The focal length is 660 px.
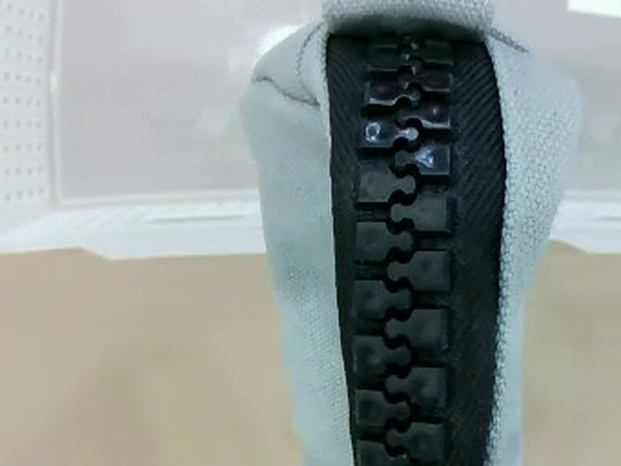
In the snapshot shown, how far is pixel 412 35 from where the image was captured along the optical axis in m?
0.095

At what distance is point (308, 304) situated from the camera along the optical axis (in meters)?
0.112

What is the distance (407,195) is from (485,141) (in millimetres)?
14

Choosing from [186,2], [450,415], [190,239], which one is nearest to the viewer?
[450,415]

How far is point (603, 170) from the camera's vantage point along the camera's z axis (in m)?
0.345

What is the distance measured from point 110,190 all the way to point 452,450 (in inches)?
12.14

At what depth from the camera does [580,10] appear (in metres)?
0.336

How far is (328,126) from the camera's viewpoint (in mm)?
92

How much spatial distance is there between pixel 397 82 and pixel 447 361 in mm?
38

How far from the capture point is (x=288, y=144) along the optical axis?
0.111 metres

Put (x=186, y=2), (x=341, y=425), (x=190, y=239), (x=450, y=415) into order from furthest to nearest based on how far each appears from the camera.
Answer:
(x=186, y=2) > (x=190, y=239) > (x=341, y=425) > (x=450, y=415)

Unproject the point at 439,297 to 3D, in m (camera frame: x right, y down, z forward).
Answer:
(0.017, 0.008, 0.084)

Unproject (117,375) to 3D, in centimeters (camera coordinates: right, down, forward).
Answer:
(-11.5, 8.0, 37.3)

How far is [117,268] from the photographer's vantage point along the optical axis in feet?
1.200

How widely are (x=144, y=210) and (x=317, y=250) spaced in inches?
9.81

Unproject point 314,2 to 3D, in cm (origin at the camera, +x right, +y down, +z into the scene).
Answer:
(-0.1, -12.4, 34.3)

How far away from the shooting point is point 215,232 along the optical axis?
286 millimetres

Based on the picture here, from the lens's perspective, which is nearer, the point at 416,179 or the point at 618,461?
the point at 416,179

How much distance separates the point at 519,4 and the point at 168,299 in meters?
0.253

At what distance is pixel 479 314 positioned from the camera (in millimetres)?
86

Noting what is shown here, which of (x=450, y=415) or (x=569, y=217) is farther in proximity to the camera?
(x=569, y=217)

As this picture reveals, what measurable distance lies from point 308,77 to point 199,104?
10.30 inches
